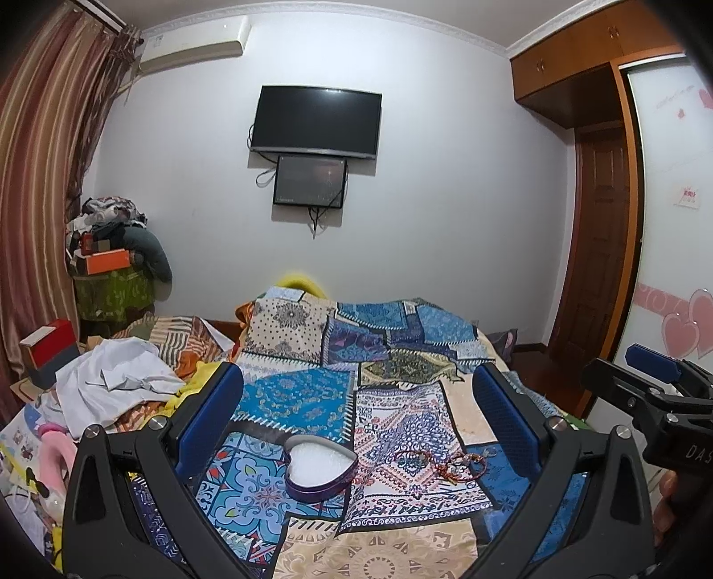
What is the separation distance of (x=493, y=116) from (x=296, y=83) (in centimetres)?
137.3

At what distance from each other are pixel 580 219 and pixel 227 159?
102.22 inches

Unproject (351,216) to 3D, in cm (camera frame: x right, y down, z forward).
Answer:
(-3.4, -41.7, 157.6)

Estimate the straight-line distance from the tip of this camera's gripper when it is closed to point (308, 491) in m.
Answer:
0.240

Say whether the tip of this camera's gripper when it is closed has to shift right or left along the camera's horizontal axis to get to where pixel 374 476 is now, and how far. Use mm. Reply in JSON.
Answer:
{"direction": "right", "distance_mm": 22}

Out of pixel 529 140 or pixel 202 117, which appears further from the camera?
pixel 529 140

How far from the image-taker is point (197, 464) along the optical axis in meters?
0.063

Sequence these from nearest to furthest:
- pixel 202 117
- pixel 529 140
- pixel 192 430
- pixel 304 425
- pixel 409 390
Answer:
1. pixel 192 430
2. pixel 304 425
3. pixel 409 390
4. pixel 202 117
5. pixel 529 140

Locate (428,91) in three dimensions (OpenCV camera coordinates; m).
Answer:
(0.474, -1.292, 1.426)

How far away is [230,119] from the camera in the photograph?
1323 millimetres

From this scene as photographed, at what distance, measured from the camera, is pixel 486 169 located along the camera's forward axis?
5.254 ft

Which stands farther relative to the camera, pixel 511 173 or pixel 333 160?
pixel 511 173

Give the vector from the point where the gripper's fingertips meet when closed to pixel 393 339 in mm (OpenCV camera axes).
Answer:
(118, 134, 735)

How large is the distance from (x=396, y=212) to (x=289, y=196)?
25.05 inches

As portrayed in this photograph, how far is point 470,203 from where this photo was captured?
5.403 ft

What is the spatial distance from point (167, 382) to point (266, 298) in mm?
406

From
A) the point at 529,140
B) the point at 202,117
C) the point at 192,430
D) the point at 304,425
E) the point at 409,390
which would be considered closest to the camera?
the point at 192,430

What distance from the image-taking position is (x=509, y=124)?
5.046 feet

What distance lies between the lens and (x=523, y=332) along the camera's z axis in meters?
1.984

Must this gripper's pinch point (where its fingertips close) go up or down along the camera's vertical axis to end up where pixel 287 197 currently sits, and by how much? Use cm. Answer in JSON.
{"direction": "up", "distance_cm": 53.0}

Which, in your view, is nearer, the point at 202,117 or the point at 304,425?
the point at 304,425

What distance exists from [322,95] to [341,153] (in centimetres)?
39.9

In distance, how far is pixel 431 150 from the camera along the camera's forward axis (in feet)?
5.027

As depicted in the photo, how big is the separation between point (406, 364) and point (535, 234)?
5.887 feet

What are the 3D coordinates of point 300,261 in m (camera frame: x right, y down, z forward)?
(-0.337, -0.155, 1.606)

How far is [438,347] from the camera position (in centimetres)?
79.2

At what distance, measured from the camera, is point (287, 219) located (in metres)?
1.533
